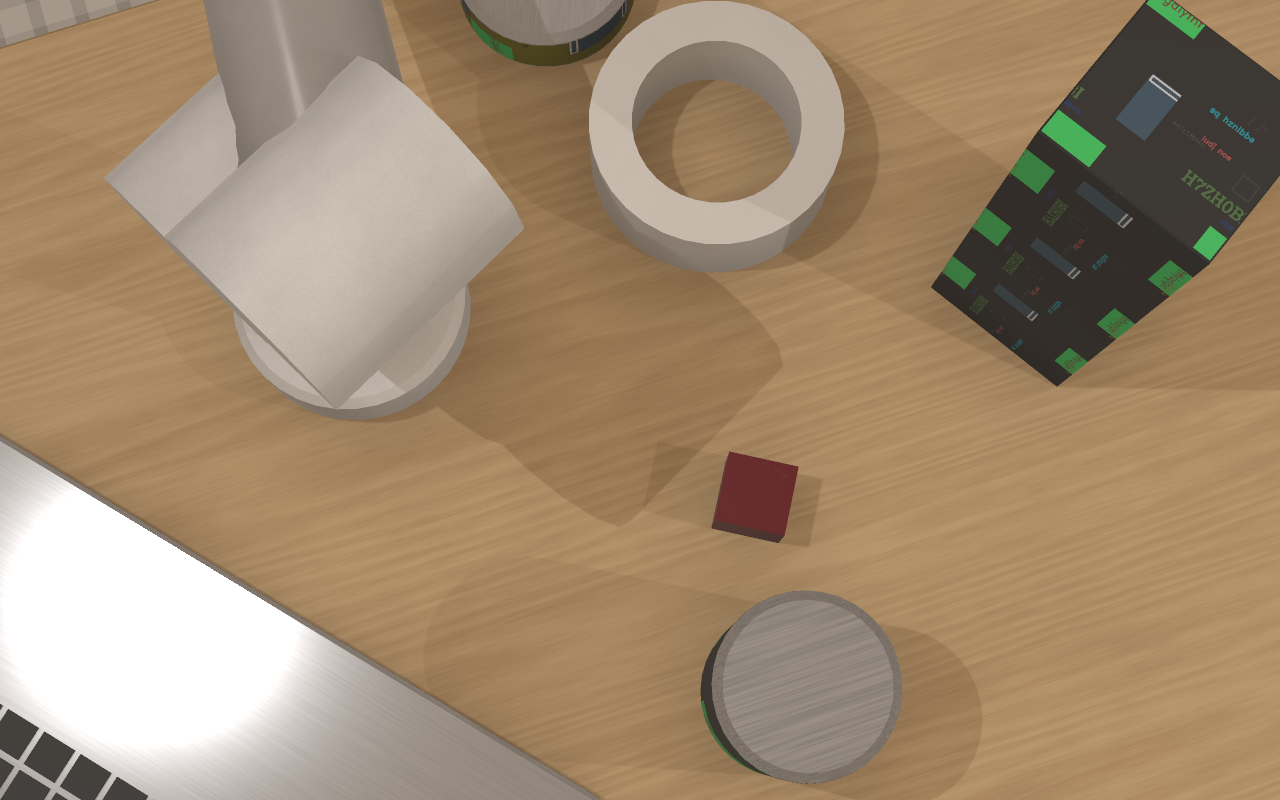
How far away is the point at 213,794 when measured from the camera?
763 millimetres

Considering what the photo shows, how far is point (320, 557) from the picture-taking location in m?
0.795

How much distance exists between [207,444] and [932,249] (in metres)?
0.348

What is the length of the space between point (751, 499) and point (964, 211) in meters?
0.178

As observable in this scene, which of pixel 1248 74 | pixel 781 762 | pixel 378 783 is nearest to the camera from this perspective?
pixel 1248 74

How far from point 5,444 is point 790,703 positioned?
375 millimetres

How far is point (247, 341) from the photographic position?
77.9 centimetres

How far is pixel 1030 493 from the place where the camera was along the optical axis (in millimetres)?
803

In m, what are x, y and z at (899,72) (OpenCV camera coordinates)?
(0.124, -0.157, 0.841)

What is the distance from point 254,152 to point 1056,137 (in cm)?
27.2

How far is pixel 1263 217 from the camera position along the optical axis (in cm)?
82.9

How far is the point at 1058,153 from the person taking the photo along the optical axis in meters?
0.611

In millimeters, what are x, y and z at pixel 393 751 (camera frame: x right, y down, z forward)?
(-108, 153, 767)

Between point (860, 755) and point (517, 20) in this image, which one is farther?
point (517, 20)

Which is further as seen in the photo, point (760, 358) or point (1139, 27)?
point (760, 358)

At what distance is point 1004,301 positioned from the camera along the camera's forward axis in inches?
30.23

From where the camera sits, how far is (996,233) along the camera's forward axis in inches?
27.96
